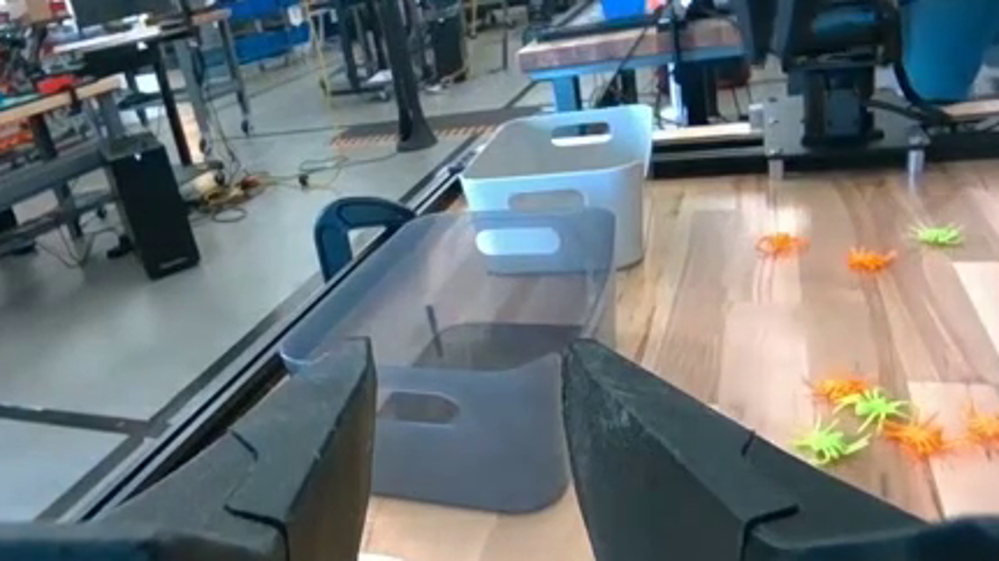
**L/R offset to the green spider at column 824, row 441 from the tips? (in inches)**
7.2 in to the right, more or less.

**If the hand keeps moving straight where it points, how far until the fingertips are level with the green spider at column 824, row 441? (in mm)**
Approx. 201 mm.

